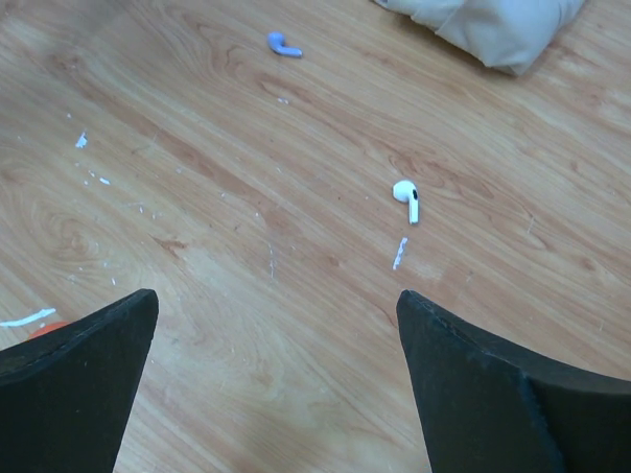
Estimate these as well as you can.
How far is the fingertip position from the seated white earbud located at (404, 190)? Measure in cm. Just the number. -> 17.9
